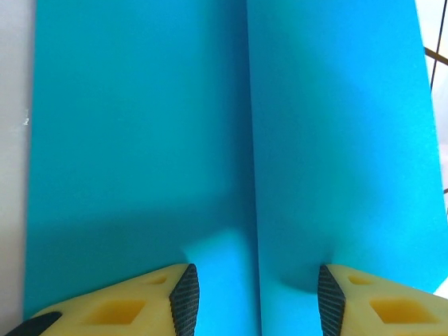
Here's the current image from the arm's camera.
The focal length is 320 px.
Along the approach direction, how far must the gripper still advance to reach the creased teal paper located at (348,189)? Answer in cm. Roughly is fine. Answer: Estimated 2 centimetres.
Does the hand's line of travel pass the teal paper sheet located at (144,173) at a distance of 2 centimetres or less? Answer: no
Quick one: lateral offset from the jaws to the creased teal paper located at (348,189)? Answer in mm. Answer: Close to 31 millimetres right.
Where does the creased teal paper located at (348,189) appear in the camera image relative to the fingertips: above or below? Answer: In the camera image, the creased teal paper located at (348,189) is above the fingertips.
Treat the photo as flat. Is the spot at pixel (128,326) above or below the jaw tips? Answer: In the photo, the spot at pixel (128,326) is below the jaw tips.
